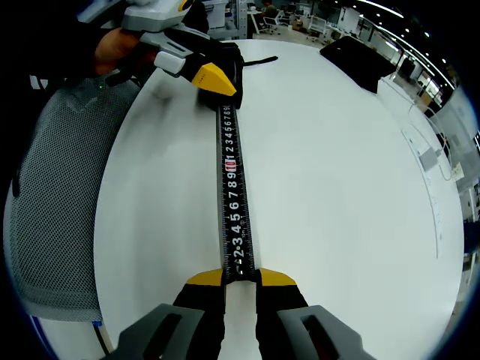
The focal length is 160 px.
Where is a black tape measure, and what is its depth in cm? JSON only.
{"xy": [238, 265], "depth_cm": 10.7}
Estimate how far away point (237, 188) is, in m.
0.134
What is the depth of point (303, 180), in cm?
15.6
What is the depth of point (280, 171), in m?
0.160
